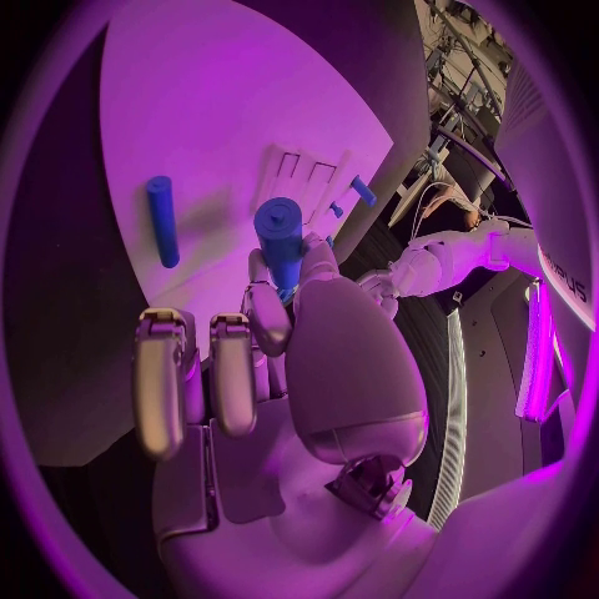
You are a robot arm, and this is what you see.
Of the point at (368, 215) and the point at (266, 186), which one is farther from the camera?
point at (368, 215)
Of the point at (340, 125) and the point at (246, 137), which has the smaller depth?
point at (246, 137)
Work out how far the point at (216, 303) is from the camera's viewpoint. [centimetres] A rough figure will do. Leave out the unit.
20
